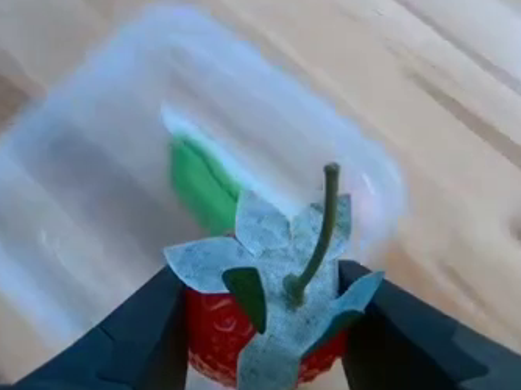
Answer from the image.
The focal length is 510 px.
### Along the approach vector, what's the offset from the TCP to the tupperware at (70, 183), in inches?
About 7.8 inches, forward only.

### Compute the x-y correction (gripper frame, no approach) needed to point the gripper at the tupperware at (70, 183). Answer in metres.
Go 0.103 metres left and 0.044 metres down.

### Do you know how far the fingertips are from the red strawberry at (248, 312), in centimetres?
It's 2.2 centimetres.

